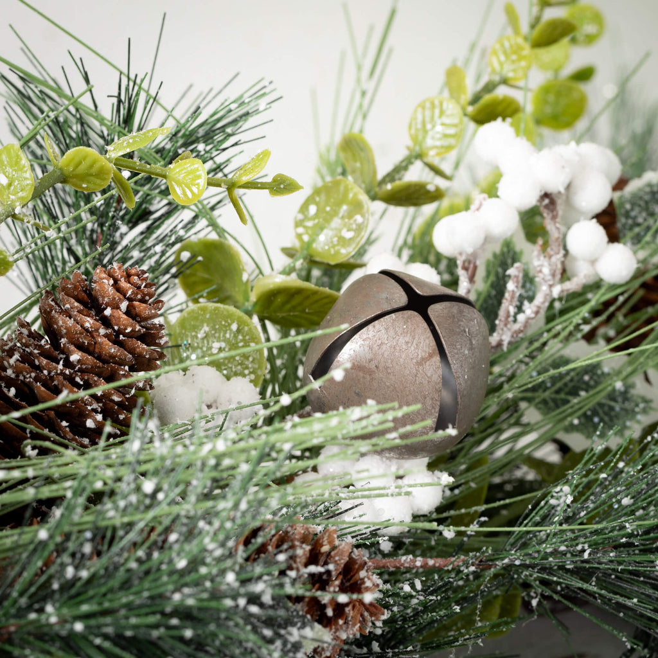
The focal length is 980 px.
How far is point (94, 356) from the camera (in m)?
0.186
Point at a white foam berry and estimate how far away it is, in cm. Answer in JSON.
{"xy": [588, 191], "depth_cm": 23.6}
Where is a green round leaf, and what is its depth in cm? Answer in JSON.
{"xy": [220, 339], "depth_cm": 21.2}
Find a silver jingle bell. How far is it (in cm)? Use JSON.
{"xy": [405, 358], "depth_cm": 19.4}
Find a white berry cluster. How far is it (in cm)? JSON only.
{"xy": [524, 193], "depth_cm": 23.0}
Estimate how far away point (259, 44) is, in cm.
31.1
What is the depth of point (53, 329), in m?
0.189
